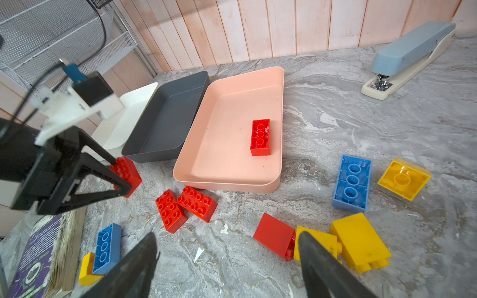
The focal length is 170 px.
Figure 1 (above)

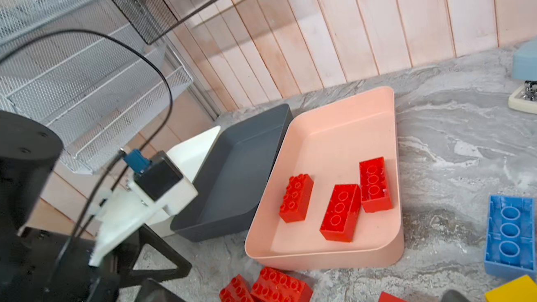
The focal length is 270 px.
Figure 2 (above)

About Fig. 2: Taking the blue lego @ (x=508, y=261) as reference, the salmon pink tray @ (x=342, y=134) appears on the left side in the photo.
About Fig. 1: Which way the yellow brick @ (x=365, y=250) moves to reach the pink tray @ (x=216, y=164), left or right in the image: left.
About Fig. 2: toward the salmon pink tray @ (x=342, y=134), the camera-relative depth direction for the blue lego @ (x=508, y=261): farther
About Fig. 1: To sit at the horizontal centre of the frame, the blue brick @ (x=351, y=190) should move left.
